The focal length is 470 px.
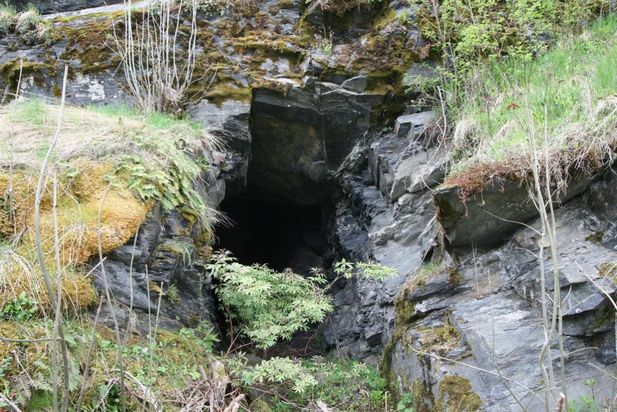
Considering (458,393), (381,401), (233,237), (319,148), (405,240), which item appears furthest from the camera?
(233,237)

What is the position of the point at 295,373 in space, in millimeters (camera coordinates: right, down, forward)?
(-124, 1582, 4461)

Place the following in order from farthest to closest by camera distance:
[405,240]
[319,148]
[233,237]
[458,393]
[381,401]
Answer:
[233,237], [319,148], [405,240], [381,401], [458,393]

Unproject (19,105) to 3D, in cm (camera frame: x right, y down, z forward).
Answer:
(-354, -123, 579)

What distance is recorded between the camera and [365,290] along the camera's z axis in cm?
611

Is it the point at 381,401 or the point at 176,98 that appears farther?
the point at 176,98

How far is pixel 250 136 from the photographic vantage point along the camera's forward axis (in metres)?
6.72

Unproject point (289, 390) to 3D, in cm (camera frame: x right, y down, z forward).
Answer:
(-20, 195, 500)

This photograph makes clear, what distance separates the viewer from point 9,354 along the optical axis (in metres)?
3.14

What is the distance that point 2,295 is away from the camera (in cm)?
351

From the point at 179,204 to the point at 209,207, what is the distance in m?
0.72

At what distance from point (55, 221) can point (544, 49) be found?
5.67 m

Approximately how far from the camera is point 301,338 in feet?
23.0

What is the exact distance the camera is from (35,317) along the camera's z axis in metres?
3.52

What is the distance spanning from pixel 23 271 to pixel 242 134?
3522 mm

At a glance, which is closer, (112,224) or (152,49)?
(112,224)

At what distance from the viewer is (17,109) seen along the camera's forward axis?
547cm

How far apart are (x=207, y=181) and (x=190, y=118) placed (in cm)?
112

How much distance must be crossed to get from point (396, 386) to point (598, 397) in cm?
185

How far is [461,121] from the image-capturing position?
5309 millimetres

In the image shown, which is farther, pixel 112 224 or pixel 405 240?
pixel 405 240

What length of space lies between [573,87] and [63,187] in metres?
5.17

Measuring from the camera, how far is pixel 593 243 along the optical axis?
153 inches
